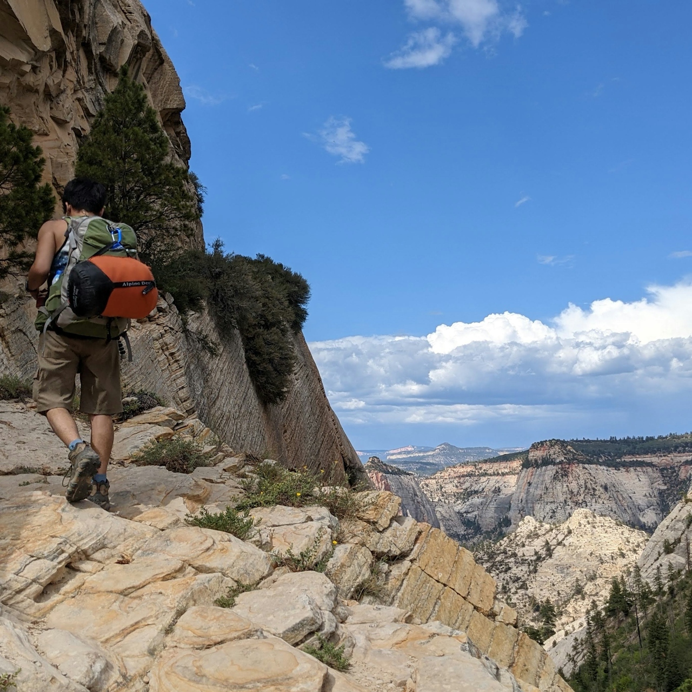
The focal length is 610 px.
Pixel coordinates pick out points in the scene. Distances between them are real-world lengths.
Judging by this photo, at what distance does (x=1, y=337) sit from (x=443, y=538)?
30.3 feet

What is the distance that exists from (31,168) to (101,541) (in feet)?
30.2

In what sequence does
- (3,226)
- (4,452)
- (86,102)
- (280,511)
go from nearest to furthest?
(280,511) < (4,452) < (3,226) < (86,102)

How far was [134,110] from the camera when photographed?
1513 cm

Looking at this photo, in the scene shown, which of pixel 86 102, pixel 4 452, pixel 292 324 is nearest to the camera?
pixel 4 452

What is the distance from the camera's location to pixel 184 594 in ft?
12.0

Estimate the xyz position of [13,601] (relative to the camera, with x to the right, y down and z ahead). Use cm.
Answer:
(-187, 144, 342)

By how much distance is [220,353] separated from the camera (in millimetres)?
17547

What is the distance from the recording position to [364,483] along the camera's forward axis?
271 inches

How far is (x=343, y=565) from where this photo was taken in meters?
5.09

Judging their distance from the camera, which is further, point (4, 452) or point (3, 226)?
point (3, 226)

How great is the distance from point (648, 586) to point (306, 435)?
62.5 metres

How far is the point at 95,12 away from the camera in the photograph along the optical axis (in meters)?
19.0

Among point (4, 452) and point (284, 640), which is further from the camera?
point (4, 452)

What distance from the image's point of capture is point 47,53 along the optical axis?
51.1 feet

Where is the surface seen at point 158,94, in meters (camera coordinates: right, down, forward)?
(-7.52, -10.05, 24.38)

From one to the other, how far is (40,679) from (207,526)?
7.56 ft

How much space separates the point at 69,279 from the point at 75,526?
5.60 ft

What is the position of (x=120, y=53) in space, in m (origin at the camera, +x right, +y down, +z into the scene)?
(-7.56, -9.81, 20.41)

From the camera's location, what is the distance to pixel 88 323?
180 inches

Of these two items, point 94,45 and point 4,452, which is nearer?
point 4,452

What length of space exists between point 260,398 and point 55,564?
16.5m

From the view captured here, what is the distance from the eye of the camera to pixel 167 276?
50.5 ft
